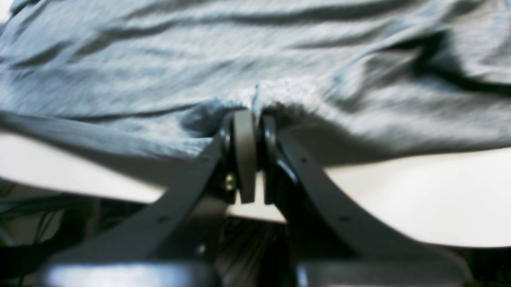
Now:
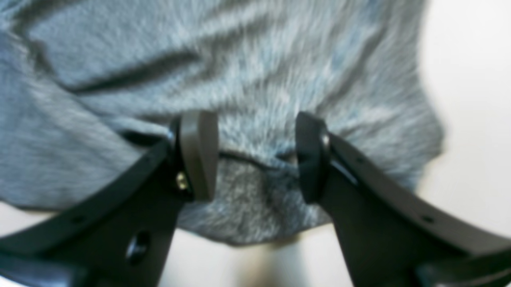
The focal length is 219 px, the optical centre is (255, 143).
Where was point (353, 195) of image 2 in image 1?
on the gripper
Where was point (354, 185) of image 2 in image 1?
on the gripper
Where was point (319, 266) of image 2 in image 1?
out of view
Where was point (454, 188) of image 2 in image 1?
out of view
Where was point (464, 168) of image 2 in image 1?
out of view
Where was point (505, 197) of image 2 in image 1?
out of view
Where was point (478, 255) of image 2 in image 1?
on the gripper
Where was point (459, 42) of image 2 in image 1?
out of view
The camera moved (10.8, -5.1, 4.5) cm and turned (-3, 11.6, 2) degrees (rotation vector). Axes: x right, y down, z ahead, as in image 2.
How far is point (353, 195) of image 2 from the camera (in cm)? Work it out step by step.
In image 1: it moves with the camera, so can't triangulate
Estimated depth ≈ 7.1 cm
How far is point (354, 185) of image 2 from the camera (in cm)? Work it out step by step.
In image 1: it moves with the camera, so can't triangulate
Estimated depth ≈ 7.0 cm
